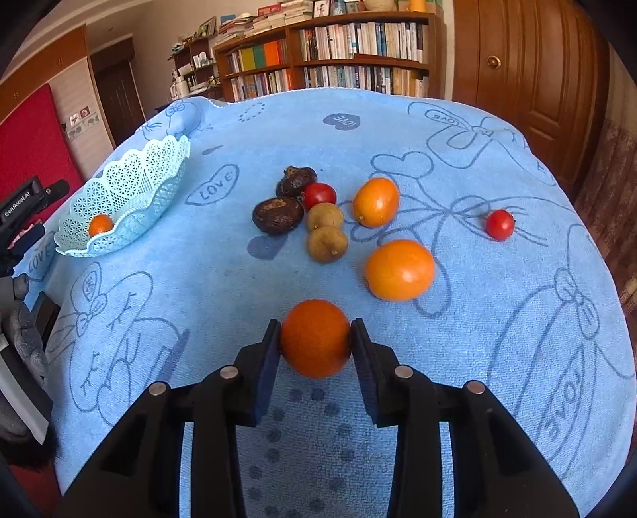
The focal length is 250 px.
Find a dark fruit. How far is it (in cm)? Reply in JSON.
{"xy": [275, 216], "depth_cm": 18.6}
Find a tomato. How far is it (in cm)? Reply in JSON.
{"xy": [501, 223], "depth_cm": 16.3}
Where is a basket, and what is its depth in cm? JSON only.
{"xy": [133, 189], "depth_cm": 28.3}
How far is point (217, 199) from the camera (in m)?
0.247
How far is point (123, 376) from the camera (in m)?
0.121
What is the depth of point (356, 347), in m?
0.100
